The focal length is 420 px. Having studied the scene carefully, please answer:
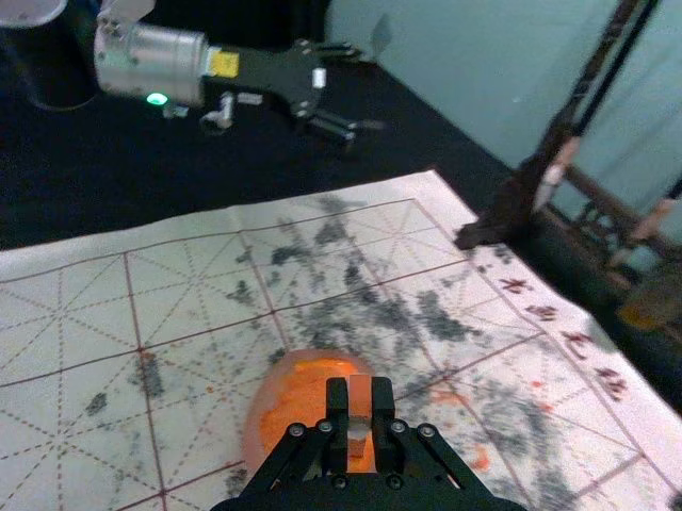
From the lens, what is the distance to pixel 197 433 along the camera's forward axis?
26.0cm

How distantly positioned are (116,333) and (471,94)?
519 mm

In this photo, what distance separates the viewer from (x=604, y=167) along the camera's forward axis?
437 mm

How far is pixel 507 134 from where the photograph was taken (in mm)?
533

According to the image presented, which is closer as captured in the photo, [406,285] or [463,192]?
[406,285]

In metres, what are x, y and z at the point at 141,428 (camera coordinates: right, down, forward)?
(-0.122, 0.107, 0.258)

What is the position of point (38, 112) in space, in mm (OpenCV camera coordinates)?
(-360, -173, 500)

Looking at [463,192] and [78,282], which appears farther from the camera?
[463,192]

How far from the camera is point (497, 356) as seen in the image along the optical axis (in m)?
0.32

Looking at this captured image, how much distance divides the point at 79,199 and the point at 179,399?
9.50 inches

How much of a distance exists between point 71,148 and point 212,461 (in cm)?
38.3

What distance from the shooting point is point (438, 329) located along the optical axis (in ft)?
1.12

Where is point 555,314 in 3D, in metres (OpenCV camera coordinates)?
(0.186, 0.051, 0.357)

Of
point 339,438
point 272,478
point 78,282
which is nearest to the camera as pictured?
point 272,478

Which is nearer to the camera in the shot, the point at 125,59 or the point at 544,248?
the point at 125,59

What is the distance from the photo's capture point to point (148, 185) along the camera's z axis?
42.5cm

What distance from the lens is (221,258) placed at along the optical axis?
367 millimetres

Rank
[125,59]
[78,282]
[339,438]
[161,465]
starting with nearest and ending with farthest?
1. [339,438]
2. [161,465]
3. [125,59]
4. [78,282]

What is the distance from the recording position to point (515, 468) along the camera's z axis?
26.3cm

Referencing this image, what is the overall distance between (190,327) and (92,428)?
0.292 ft

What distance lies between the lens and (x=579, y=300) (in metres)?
0.38

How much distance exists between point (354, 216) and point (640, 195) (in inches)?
11.12

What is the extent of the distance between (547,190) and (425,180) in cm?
16.2
